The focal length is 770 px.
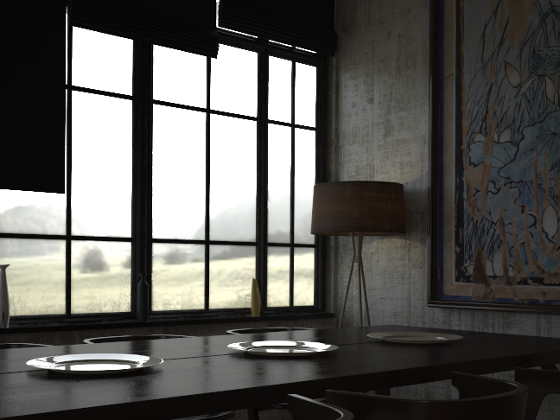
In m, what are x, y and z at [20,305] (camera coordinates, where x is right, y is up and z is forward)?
(-1.72, -0.63, 4.98)

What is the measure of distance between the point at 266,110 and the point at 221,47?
63 cm

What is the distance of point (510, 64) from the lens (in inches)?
222

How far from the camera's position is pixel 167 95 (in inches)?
231

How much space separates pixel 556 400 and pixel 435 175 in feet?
6.18

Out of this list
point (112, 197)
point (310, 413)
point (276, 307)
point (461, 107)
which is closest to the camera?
point (310, 413)

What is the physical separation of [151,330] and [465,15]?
3314 millimetres

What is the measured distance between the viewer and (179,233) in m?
5.86

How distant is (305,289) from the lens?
672 cm

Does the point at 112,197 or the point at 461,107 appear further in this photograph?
the point at 461,107

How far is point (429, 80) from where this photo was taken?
239 inches

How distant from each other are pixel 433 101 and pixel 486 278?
1.43m

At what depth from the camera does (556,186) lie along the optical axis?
5.29 metres

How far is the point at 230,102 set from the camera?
6.27 meters

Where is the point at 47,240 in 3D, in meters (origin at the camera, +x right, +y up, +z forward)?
(-1.58, -0.21, 5.13)

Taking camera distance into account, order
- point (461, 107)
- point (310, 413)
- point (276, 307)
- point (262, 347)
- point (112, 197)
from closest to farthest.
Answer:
point (310, 413) < point (262, 347) < point (112, 197) < point (461, 107) < point (276, 307)

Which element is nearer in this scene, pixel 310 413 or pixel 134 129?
pixel 310 413

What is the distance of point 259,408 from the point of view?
4505 mm

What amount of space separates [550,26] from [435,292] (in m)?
2.08

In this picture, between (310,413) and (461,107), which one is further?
(461,107)

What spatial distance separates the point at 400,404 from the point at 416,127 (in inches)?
164

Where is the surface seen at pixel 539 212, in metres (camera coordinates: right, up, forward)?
(1.79, -0.02, 5.37)

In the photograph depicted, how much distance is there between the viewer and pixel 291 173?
21.9 ft
